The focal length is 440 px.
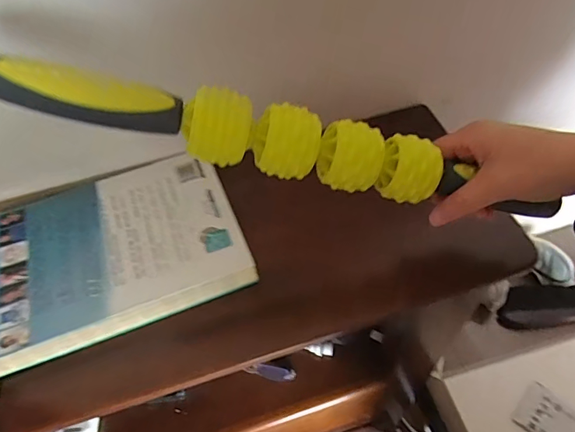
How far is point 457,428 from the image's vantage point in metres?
0.734

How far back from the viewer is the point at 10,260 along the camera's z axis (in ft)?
1.340

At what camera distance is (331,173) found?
312mm

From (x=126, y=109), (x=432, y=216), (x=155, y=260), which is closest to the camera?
(x=126, y=109)

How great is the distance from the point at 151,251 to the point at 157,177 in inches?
3.61

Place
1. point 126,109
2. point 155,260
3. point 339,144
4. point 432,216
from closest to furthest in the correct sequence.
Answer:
point 126,109 → point 339,144 → point 432,216 → point 155,260

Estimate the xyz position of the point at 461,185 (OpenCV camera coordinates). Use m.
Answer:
(0.132, -0.023, 0.335)

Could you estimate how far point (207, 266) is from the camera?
38.8cm

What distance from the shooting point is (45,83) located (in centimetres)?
25.9

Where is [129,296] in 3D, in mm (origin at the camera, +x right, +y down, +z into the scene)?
(-135, 69, 374)

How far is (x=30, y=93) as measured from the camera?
26.1 cm

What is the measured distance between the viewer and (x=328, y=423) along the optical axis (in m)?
0.830

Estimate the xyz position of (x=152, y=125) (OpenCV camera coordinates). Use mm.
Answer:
(-86, -57, 283)

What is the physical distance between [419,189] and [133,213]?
27.4cm

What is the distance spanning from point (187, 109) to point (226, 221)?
0.154 m

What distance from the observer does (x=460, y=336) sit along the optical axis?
0.818 meters

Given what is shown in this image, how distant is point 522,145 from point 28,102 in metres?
0.326

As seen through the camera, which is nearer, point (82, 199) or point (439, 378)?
point (82, 199)

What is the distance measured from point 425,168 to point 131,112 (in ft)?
0.656

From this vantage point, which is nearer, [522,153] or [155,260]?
[522,153]

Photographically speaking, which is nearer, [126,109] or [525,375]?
[126,109]

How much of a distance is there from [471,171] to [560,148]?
6.0 cm

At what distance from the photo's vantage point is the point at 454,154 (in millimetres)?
341
